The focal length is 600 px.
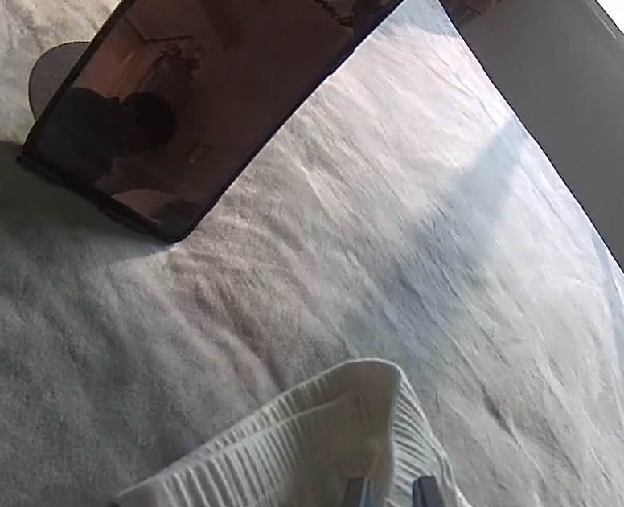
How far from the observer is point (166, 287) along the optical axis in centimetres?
21.2

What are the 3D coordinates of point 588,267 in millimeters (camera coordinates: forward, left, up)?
(973, -478, -14)

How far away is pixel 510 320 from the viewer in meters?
0.469

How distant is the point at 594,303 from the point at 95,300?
797 mm

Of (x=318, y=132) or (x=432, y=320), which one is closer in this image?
(x=432, y=320)

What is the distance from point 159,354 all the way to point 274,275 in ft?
0.264

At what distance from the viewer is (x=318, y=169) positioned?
0.357 meters

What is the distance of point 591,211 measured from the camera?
2.375 metres

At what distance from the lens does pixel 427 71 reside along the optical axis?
86.3cm

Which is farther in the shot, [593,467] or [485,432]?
[593,467]

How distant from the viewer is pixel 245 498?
0.161 m

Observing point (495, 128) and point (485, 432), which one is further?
point (495, 128)

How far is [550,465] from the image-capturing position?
36.5 centimetres

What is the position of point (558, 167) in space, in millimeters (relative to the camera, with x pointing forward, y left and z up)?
(2409, -1036, 394)

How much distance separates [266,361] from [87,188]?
93 mm

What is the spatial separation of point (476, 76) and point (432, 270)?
107.8 cm

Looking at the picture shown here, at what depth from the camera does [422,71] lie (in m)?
0.833
